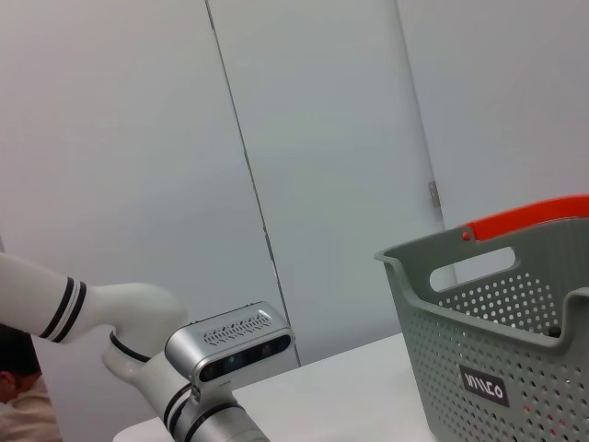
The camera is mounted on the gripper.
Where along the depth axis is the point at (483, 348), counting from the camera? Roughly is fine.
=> Approximately 42 centimetres.
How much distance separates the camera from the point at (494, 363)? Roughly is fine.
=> Approximately 41 centimetres.
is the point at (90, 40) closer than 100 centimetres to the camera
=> Yes.
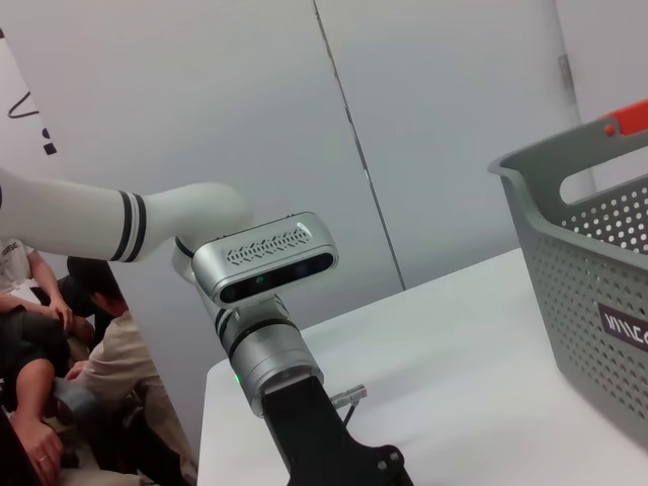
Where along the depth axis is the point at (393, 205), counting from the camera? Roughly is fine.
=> Approximately 89 centimetres.
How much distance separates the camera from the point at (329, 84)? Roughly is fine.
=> Approximately 84 centimetres.
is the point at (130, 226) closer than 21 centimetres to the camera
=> No.
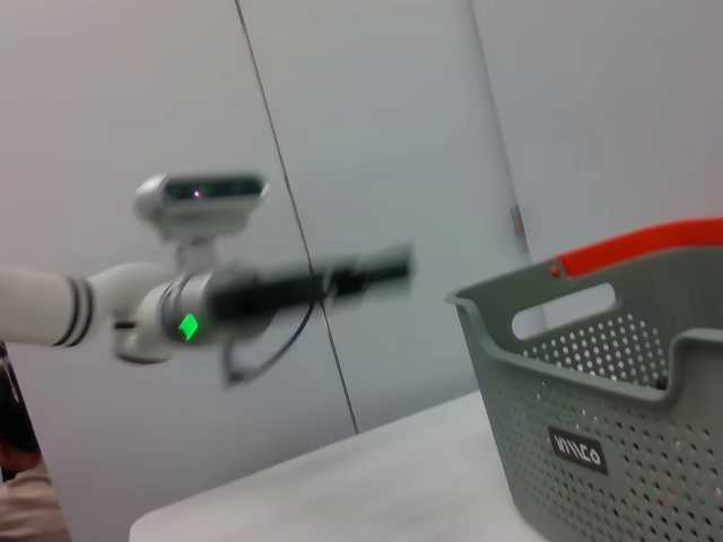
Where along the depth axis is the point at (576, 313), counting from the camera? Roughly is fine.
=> Approximately 93 centimetres.
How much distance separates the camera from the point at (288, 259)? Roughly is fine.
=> Approximately 92 centimetres.
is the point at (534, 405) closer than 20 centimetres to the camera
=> No.
